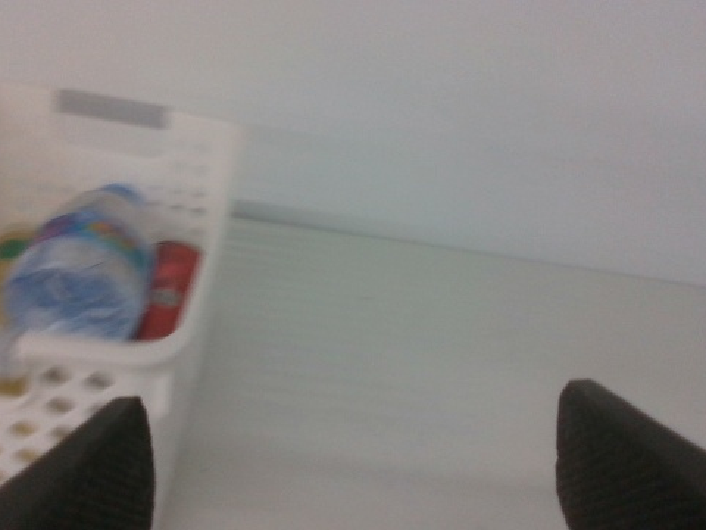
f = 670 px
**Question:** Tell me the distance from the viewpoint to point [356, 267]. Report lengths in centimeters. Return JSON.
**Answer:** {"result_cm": 66.5}

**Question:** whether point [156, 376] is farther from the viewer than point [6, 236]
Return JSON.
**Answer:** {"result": false}

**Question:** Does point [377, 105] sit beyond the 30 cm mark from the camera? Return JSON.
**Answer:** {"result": true}

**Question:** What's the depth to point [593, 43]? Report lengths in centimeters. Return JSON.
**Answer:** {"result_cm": 59.8}

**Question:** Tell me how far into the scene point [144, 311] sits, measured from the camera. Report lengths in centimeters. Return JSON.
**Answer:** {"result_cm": 39.0}

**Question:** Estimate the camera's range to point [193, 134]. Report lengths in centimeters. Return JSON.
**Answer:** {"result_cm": 46.1}

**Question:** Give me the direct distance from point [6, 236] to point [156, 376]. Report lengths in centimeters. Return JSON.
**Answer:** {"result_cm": 30.6}

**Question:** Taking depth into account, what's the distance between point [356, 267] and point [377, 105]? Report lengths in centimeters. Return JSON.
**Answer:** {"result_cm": 15.8}

